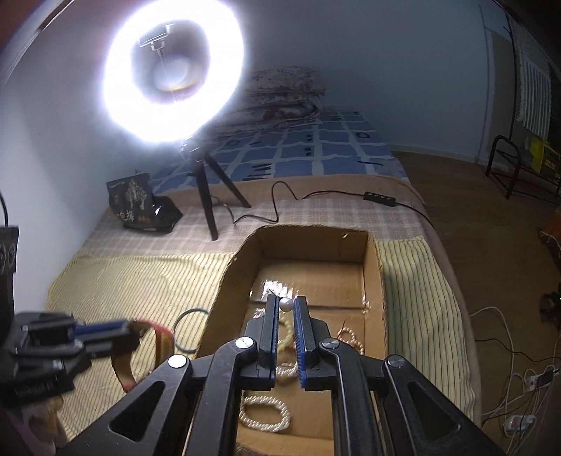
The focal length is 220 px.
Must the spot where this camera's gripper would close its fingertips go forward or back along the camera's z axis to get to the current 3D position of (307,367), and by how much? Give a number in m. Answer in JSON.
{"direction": "back", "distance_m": 0.057}

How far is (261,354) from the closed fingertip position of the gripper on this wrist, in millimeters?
55

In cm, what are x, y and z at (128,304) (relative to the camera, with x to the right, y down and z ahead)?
(-28.7, 11.2, 31.6)

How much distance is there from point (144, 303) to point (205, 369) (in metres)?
0.332

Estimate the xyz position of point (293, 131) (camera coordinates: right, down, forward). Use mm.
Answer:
(53, -536, 925)

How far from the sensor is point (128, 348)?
11.3cm

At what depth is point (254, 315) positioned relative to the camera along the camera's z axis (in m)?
0.272

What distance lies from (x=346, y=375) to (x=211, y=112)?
37.1cm

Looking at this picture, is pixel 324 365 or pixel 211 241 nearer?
pixel 324 365

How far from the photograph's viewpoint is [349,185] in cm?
47.6

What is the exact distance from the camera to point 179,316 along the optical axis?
29.1 centimetres

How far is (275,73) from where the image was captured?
0.788m

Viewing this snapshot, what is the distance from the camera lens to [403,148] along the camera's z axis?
1376mm

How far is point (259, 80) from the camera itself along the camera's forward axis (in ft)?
2.647

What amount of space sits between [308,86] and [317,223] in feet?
2.621

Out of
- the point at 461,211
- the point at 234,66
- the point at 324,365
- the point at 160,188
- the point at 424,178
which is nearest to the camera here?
the point at 324,365

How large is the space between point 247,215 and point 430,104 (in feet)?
5.394

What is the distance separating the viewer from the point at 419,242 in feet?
1.016

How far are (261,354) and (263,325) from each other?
1.8 centimetres

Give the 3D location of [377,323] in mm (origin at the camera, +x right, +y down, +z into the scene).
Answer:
(98, 82, 196)

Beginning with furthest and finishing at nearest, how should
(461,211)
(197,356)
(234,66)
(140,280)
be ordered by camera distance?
(461,211) → (140,280) → (234,66) → (197,356)

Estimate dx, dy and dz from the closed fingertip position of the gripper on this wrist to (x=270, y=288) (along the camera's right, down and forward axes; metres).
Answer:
(-0.018, 0.026, 0.170)

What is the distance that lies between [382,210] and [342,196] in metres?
0.094

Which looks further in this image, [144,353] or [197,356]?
[144,353]

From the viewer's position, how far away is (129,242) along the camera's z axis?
455 mm

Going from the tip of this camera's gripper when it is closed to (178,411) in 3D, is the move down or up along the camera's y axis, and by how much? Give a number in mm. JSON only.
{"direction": "down", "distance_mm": 16}
